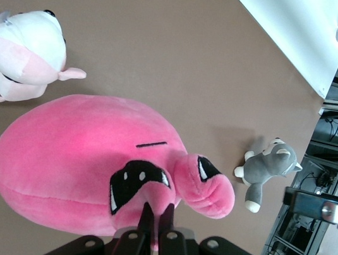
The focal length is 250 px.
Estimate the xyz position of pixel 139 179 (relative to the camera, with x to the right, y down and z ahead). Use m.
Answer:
(-0.020, 0.034, 0.163)

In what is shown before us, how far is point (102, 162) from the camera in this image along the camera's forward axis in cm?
18.5

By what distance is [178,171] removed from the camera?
19.1cm

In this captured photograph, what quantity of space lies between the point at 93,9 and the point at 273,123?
75.0cm

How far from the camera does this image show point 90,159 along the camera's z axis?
18.5 cm

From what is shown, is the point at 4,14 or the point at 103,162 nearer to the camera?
the point at 103,162

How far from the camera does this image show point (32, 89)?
426mm

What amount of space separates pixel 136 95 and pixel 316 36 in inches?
32.90

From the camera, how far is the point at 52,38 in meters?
0.36

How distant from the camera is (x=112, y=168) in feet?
0.61

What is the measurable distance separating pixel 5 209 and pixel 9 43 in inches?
13.88

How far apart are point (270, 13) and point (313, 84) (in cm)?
42.3

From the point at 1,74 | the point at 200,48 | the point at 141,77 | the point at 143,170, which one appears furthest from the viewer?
the point at 200,48

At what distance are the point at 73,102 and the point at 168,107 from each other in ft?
1.53

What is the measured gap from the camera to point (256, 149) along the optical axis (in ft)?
3.04

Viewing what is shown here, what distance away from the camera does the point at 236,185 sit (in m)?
0.91

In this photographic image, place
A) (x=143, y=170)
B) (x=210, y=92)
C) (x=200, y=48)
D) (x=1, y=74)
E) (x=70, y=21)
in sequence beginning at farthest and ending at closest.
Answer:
(x=210, y=92), (x=200, y=48), (x=70, y=21), (x=1, y=74), (x=143, y=170)

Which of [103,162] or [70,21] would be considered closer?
[103,162]

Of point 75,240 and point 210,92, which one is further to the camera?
point 210,92

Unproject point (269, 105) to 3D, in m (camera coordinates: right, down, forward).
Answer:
(0.379, -0.084, 0.917)

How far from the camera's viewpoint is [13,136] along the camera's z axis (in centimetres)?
19.4

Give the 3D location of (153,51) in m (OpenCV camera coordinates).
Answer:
(-0.038, -0.190, 0.617)

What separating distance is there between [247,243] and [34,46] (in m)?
1.05
